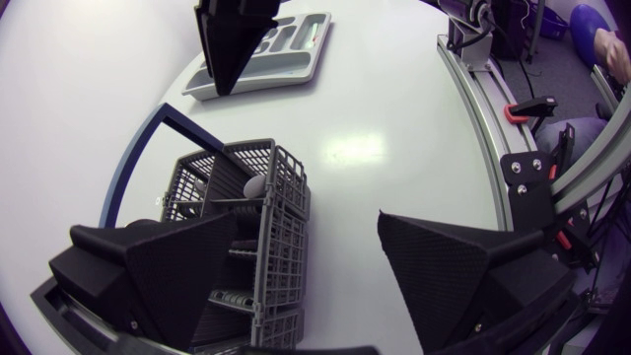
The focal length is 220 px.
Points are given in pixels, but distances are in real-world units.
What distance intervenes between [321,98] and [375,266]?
0.944 ft

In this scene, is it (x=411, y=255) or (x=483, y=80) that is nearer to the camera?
(x=411, y=255)

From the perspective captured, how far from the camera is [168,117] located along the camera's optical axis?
0.541ft

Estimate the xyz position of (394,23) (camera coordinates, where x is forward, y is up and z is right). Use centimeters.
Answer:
(44.2, 33.8, 21.8)

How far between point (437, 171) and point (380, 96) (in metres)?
0.159

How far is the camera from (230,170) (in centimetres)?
24.9

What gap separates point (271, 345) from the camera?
144 millimetres

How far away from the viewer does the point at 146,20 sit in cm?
59.6

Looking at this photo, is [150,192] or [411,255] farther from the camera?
[150,192]

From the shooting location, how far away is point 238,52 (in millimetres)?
154

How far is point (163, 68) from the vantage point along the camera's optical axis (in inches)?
28.37

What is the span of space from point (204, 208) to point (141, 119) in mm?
681

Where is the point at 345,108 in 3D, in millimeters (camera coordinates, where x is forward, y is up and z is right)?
(359, 86, 65)

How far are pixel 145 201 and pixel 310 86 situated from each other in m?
0.470

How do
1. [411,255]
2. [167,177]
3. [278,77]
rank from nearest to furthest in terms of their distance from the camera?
[411,255] → [278,77] → [167,177]

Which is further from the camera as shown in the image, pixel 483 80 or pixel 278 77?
pixel 278 77

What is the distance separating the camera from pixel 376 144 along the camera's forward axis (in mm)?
308

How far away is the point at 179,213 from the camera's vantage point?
0.831ft

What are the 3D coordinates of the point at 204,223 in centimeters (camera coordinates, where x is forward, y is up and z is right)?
(7.2, -2.2, -3.6)

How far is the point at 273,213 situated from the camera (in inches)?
7.46

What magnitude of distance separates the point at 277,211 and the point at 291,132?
0.200 metres

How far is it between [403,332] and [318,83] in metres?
0.424

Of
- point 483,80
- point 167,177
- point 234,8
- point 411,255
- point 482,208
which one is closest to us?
point 411,255
